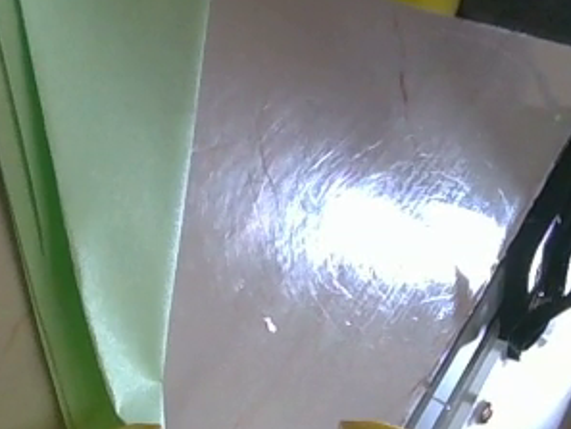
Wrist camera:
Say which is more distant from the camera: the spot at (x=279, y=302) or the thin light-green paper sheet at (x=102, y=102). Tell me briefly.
Looks like the spot at (x=279, y=302).
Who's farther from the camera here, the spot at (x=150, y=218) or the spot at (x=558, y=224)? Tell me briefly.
The spot at (x=558, y=224) is farther.
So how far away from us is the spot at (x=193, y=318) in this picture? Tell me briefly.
Close to 120 millimetres.
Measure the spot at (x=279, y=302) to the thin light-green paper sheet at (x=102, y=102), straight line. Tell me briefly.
~67 millimetres
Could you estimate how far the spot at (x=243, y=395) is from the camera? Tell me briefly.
Maybe 143 millimetres.
